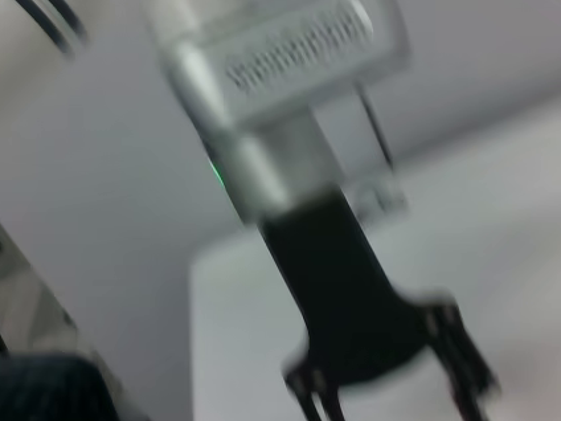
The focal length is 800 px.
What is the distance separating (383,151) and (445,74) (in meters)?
0.10

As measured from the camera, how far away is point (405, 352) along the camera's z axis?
418mm

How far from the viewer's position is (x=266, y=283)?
28.31 inches

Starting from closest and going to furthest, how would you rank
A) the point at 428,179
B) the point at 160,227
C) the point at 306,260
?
the point at 306,260 < the point at 428,179 < the point at 160,227

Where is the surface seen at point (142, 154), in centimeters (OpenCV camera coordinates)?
(-13.8, -5.6, 79.1)

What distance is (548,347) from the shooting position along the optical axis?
0.53 m

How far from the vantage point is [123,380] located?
0.95 meters

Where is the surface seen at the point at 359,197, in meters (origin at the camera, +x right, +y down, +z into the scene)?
(0.075, -0.012, 0.768)

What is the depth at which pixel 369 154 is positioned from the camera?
82.3 cm

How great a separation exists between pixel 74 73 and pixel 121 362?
0.36 meters

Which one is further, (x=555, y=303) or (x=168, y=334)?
(x=168, y=334)

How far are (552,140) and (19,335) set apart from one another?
6.305 feet

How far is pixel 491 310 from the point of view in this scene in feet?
1.90

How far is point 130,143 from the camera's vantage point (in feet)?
2.57

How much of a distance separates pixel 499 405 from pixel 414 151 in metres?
0.37

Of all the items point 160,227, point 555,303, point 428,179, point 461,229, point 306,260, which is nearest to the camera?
point 306,260

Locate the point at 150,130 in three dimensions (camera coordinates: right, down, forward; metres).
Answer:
(-0.128, -0.079, 0.779)

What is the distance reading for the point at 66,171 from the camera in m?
0.79

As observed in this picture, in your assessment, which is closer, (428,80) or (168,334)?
(428,80)

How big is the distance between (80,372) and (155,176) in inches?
23.69

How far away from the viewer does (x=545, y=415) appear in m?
0.49

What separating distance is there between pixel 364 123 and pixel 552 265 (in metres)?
0.27
